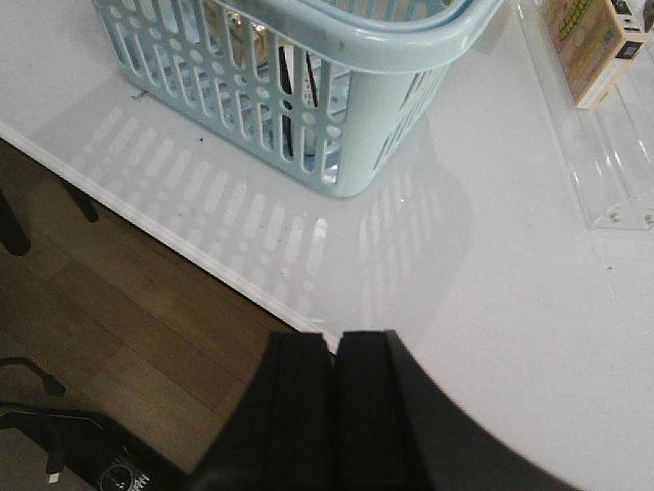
The real-world distance between point (108, 101) and point (291, 94) is approximately 20.9 cm.
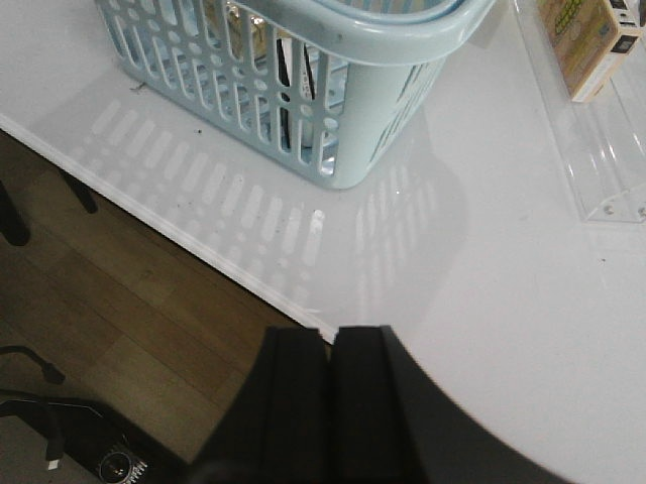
The real-world distance between point (556, 325) and point (55, 78) is approximately 47.4 cm.
